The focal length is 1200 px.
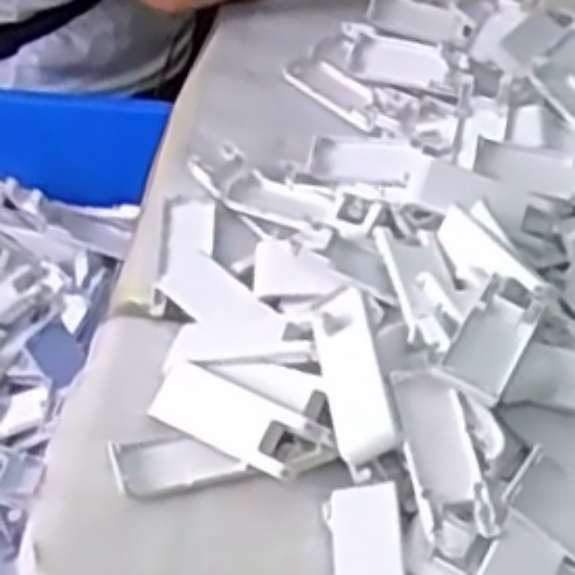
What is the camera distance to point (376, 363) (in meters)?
0.692

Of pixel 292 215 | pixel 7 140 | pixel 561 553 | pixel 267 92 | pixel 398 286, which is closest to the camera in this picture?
pixel 561 553

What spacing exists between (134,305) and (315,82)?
0.952ft

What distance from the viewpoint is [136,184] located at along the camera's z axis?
3.414 feet

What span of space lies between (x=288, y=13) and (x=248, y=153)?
19.1 centimetres

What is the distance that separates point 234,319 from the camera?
762mm

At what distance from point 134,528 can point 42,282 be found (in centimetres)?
37.7

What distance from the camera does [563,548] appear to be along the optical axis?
62.9 cm

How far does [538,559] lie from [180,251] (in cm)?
32.3

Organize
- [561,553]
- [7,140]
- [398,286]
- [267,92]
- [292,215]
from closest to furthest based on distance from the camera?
[561,553] → [398,286] → [292,215] → [267,92] → [7,140]

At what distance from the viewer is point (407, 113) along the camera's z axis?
923 millimetres

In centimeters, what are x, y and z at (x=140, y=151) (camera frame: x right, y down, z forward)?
(-12.6, -11.7, 104.9)

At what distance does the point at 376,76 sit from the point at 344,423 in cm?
37.9

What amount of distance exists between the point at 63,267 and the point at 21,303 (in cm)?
5.8

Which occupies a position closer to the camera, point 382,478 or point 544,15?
point 382,478

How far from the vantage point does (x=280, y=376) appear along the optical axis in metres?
0.713

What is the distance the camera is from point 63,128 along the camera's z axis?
107.7 centimetres

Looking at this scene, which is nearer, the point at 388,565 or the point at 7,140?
the point at 388,565

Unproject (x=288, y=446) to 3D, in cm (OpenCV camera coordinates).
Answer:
(0.1, 9.4, 70.3)

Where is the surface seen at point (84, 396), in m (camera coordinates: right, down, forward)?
(-0.124, 0.067, 0.742)

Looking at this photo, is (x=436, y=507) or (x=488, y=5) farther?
(x=488, y=5)

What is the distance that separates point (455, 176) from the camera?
2.577 ft

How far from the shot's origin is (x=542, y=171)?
0.842 m
